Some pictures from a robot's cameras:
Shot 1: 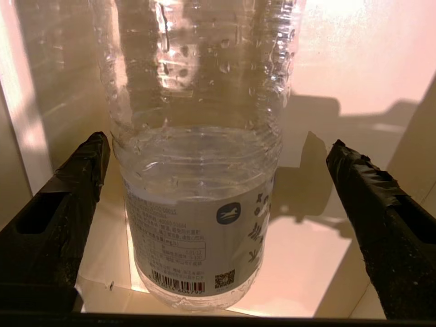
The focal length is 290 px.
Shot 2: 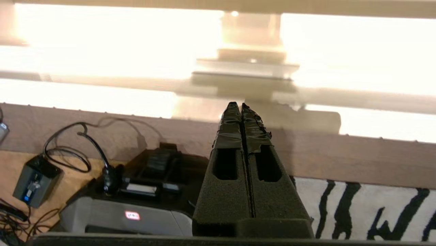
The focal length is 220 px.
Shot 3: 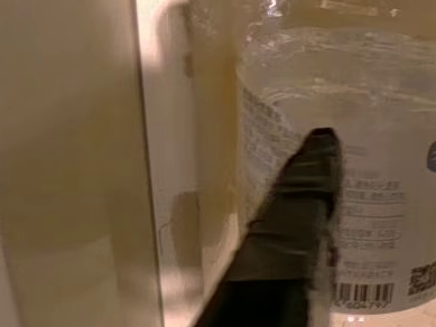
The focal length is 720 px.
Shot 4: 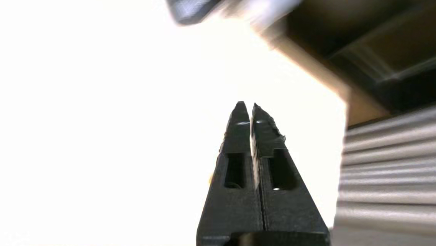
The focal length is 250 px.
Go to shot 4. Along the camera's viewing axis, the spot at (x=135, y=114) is 313 millimeters out.
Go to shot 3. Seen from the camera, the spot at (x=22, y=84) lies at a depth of 146 millimeters.
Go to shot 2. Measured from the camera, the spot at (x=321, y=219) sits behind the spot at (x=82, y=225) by 201 millimeters.
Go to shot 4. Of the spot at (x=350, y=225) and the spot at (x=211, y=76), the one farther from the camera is the spot at (x=350, y=225).
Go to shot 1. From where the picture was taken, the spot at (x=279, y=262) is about 220 millimeters away.
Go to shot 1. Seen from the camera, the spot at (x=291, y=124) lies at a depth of 161 millimeters.
